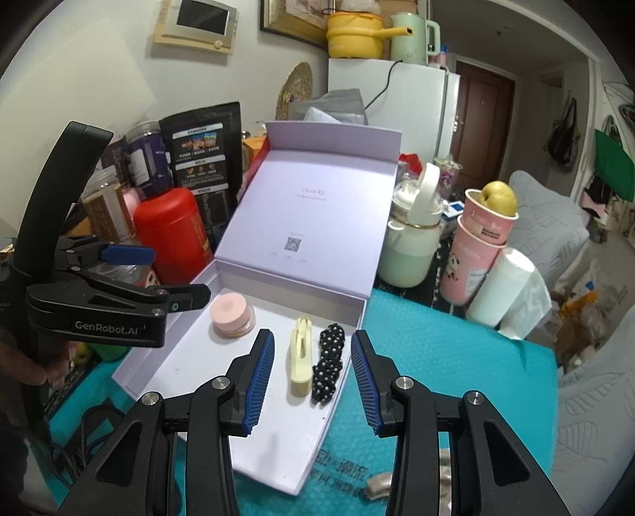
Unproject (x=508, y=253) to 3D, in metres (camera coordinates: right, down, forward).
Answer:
(0.266, -0.024, 0.254)

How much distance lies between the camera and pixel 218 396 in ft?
0.231

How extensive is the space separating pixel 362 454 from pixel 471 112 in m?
3.889

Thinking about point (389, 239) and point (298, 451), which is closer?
point (298, 451)

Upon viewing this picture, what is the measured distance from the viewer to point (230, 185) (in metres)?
0.373

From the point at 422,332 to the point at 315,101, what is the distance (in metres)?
0.531

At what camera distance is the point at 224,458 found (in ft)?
0.161

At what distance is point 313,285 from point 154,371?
0.235 metres

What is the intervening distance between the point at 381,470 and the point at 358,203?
325mm

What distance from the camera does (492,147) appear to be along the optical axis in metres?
2.468

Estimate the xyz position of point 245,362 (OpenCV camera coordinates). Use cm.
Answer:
(-2.8, 3.8, 9.3)

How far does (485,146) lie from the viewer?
252.2 cm

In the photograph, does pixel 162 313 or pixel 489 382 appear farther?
pixel 489 382

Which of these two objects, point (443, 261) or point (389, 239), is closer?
point (389, 239)

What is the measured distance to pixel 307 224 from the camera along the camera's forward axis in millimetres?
324

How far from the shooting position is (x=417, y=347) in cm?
28.5

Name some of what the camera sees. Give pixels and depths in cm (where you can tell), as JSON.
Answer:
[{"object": "black polka-dot scrunchie", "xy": [329, 363], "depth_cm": 24.6}, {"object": "beige hair clip", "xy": [377, 486]}]

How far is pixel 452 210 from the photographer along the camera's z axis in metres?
0.474
